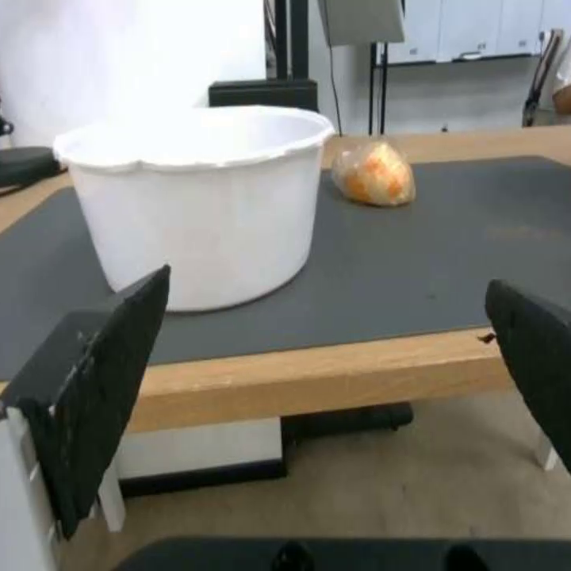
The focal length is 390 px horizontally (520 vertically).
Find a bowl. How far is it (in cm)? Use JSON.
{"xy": [201, 199], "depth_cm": 26.8}
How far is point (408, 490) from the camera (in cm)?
112.1
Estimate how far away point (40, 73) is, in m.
0.77
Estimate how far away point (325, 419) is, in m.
1.27
